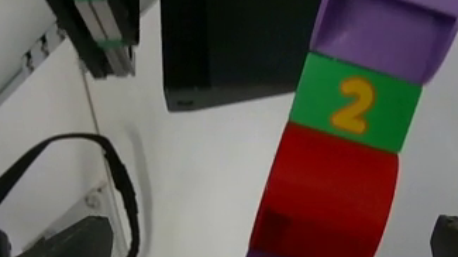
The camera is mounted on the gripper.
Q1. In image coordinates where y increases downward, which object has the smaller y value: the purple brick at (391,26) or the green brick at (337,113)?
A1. The purple brick.

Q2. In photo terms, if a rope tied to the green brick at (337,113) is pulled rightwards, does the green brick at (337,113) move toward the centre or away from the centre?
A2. Away from the centre.

